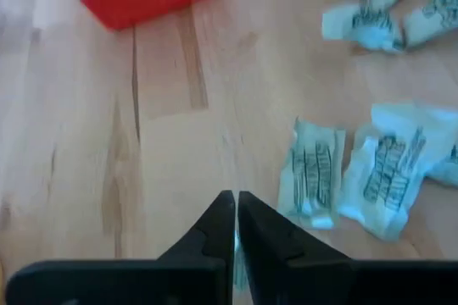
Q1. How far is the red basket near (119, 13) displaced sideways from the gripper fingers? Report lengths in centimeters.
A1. 7.3 centimeters left, more or less.

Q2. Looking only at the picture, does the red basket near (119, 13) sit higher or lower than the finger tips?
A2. In the picture, the red basket near (119, 13) appears higher than the finger tips.

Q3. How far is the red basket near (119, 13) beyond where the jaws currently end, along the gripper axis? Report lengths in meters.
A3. 0.110 meters.

